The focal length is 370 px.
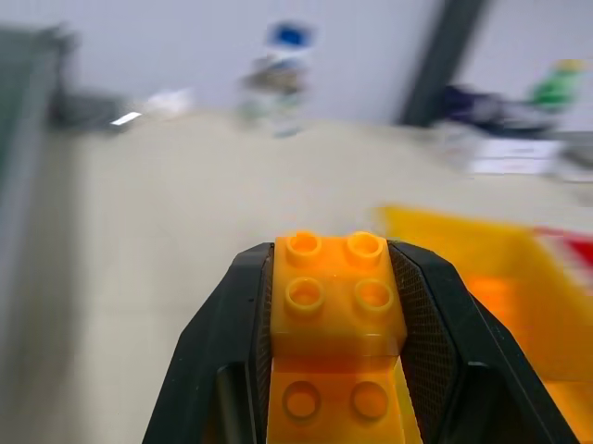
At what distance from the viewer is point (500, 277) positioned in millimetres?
269

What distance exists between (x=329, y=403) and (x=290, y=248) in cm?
3.6

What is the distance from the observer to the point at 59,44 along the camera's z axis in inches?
16.57

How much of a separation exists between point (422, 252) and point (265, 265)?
3.7 centimetres

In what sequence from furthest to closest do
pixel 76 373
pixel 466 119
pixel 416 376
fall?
1. pixel 466 119
2. pixel 76 373
3. pixel 416 376

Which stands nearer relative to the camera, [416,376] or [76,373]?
[416,376]

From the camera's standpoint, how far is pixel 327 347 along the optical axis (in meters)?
0.08

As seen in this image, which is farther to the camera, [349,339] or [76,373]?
[76,373]

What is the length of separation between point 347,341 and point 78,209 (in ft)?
0.95

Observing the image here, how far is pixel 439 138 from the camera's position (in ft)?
1.92

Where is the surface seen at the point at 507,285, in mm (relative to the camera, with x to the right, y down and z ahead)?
(152, 45, 264)

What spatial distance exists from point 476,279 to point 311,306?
0.764ft

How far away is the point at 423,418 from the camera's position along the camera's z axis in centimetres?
6.9

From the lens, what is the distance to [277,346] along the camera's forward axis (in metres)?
0.08

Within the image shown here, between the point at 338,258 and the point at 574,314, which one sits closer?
the point at 338,258

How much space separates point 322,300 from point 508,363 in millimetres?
35

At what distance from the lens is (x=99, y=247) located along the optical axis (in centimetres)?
26.6

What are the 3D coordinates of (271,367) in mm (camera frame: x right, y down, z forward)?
(-5, 31, 78)

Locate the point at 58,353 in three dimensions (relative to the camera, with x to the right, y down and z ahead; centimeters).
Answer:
(-12.5, 6.9, 19.0)

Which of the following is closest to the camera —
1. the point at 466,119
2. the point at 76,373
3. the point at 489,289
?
the point at 76,373

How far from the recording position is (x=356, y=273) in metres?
0.09

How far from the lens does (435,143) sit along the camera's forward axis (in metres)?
0.59
